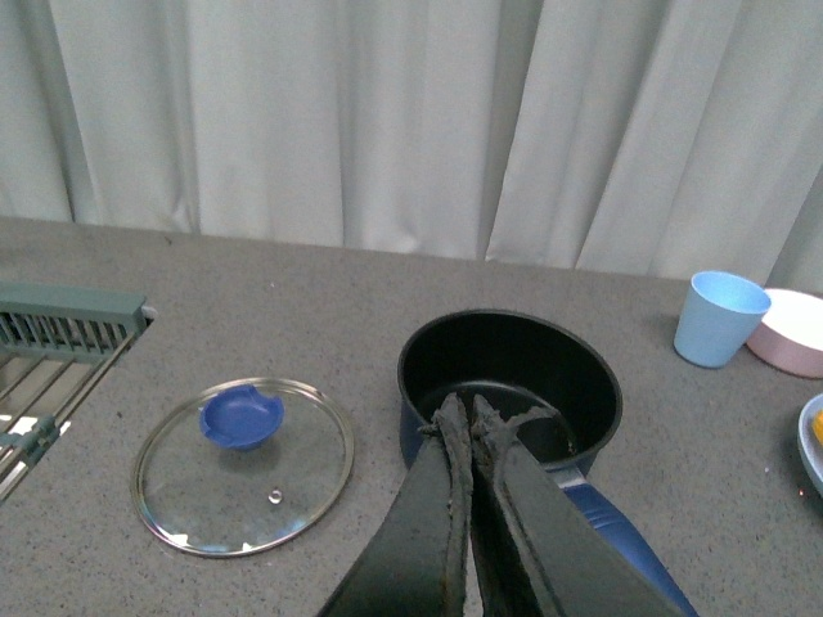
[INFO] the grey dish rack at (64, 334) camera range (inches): 23.8
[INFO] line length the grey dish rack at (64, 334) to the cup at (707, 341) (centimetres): 72.6
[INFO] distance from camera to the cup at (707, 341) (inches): 21.0
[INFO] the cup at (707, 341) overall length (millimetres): 105
